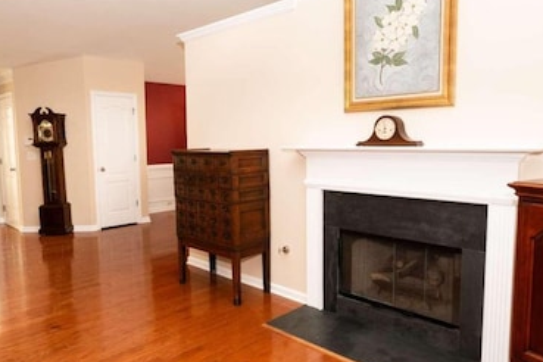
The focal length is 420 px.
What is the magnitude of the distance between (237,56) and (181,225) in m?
1.63

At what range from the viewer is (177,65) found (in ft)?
22.5

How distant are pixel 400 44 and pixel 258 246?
1.96m

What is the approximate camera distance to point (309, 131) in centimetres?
319

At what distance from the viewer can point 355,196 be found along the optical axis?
2.90m

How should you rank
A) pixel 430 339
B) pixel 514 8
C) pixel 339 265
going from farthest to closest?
pixel 339 265 > pixel 430 339 > pixel 514 8

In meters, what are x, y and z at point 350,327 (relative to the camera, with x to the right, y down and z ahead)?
(0.55, 1.01, 2.88)

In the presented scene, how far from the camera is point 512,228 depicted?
2.18 m

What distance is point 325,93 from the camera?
3039 millimetres

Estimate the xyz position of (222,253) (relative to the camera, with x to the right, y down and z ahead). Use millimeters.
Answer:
(-403, 603, 3458)

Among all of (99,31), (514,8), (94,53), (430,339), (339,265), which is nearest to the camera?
(514,8)

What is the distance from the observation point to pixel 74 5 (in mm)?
4162

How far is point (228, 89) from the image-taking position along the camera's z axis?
12.7ft

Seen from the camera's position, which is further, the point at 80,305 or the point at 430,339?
the point at 80,305

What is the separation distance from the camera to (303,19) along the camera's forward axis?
3104 mm

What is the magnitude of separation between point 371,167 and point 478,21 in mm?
1037

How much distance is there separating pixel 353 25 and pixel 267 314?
2.19m

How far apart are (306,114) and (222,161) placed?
0.76 meters

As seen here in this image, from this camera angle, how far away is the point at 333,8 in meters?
2.90

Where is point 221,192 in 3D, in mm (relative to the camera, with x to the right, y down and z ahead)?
(-408, 88, 3389)

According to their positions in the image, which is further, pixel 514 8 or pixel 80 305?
pixel 80 305

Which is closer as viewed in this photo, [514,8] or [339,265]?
[514,8]

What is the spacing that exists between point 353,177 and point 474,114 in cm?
86
